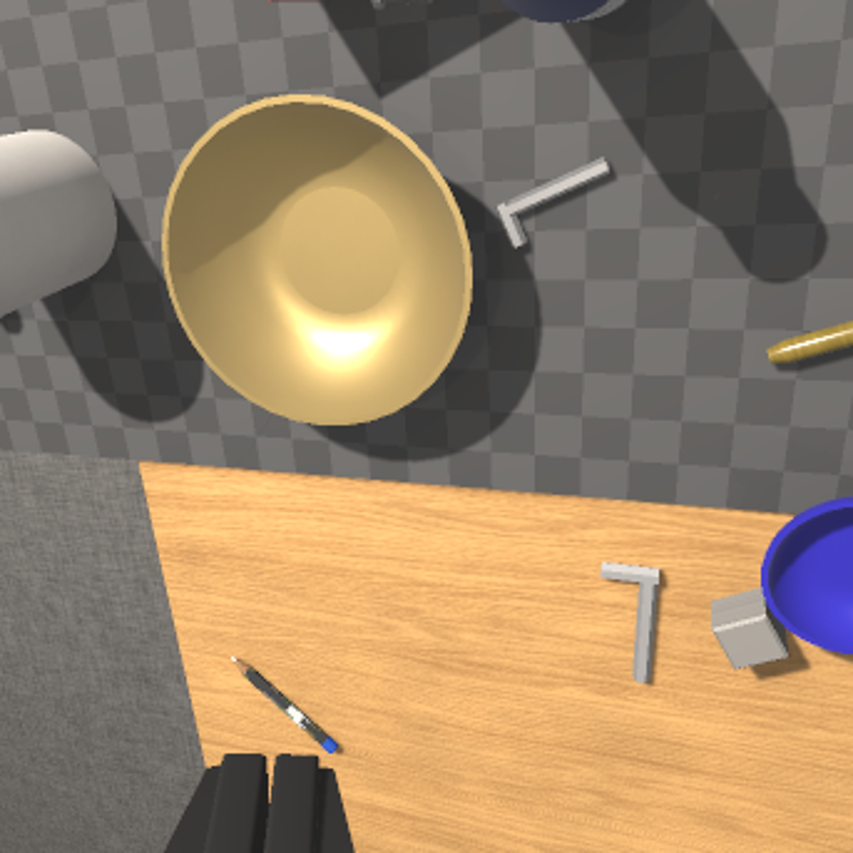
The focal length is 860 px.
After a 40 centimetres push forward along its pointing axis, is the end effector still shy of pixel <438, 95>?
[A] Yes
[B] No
[B] No
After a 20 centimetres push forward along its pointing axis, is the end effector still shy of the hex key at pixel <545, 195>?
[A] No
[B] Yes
[B] Yes
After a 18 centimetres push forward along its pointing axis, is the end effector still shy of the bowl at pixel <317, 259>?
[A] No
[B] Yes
[B] Yes
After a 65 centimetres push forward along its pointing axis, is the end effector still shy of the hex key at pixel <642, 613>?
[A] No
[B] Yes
[A] No
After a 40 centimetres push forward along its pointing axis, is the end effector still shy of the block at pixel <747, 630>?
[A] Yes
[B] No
[B] No
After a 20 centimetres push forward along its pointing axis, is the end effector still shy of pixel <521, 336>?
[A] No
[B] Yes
[B] Yes
